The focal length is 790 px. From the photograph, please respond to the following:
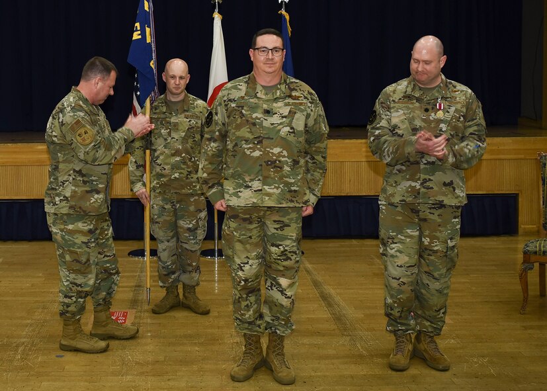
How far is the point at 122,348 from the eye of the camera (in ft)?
15.2

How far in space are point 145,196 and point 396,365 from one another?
2021mm

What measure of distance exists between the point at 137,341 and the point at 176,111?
4.99 ft

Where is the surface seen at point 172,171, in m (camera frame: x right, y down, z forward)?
(-0.66, -0.16, 5.20)

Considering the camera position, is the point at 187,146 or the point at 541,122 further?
the point at 541,122

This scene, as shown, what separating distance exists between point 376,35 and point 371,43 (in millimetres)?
118

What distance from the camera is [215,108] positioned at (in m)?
3.95

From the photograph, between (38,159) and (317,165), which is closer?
(317,165)

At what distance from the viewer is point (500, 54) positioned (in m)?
9.73

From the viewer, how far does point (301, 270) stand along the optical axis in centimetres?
667

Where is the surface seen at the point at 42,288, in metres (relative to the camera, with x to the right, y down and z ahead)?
(-1.75, 0.70, 6.01)

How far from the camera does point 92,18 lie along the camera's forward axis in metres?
9.19

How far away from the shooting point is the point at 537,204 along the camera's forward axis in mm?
7941

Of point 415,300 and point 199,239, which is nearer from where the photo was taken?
point 415,300

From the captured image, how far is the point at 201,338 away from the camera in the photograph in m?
4.81

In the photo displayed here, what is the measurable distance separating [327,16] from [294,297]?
5.94 meters

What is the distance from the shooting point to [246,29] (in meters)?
9.34

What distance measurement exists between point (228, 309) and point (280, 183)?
5.81 ft

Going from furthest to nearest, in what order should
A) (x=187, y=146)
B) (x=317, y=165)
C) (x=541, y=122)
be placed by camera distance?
(x=541, y=122)
(x=187, y=146)
(x=317, y=165)

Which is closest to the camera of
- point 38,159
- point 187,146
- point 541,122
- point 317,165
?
point 317,165

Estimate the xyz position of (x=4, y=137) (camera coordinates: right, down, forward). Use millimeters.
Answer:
(-2841, -607, 8375)

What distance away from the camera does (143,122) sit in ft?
14.9

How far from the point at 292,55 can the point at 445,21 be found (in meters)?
1.88
